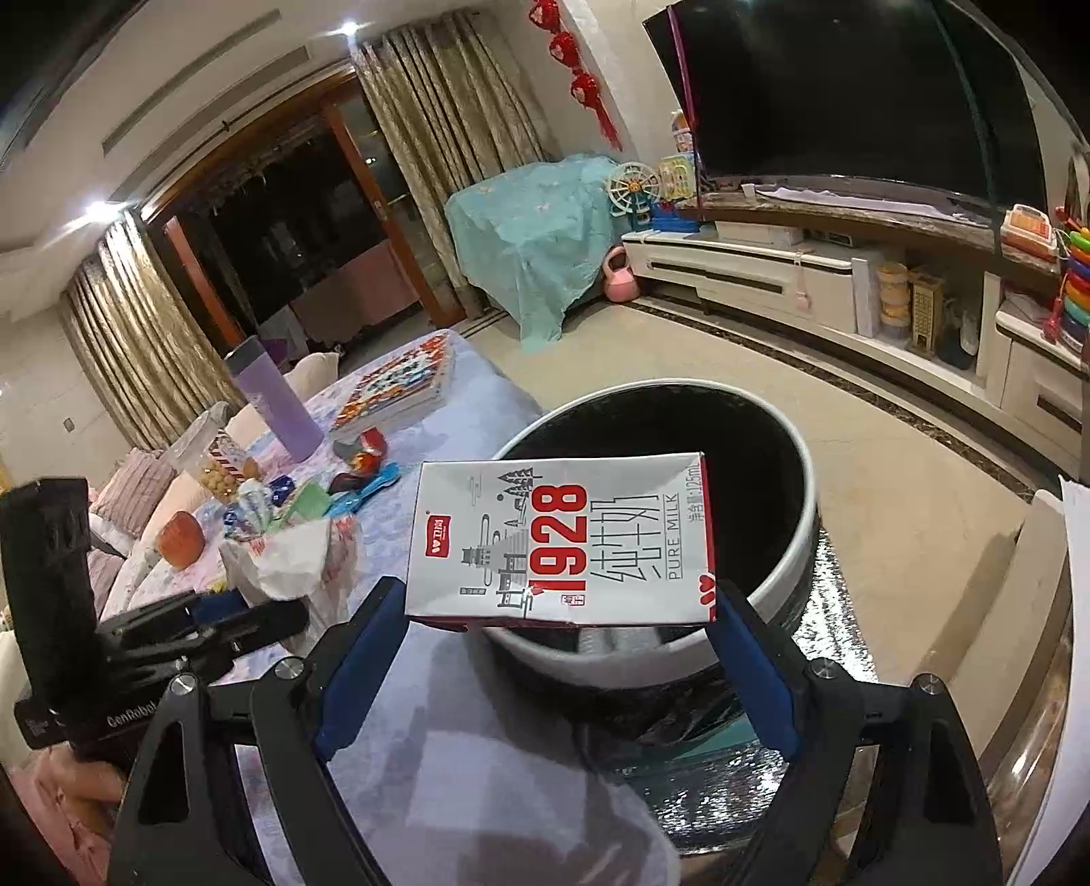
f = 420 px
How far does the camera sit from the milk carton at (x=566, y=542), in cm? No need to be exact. 11 centimetres
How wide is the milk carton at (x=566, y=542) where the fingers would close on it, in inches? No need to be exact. 2 inches
